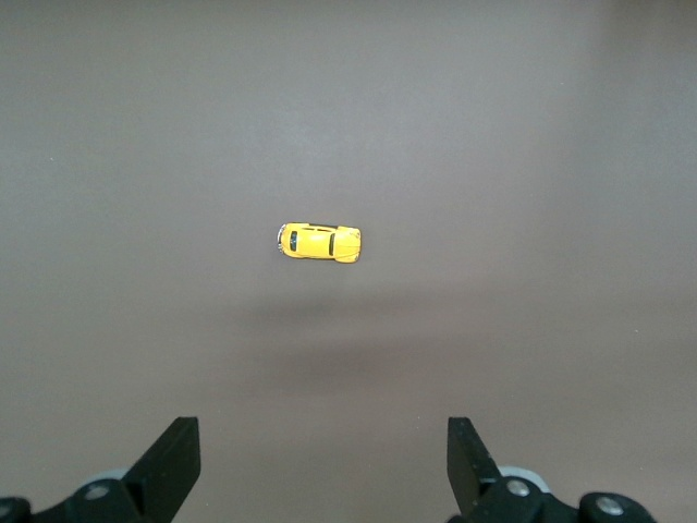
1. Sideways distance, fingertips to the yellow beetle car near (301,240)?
Left by 5.7 centimeters
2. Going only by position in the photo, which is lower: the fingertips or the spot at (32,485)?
The spot at (32,485)
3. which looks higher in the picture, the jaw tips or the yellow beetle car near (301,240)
The yellow beetle car near (301,240)
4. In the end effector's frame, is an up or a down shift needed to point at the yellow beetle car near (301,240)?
Up
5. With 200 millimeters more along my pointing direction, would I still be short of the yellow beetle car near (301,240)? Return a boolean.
True
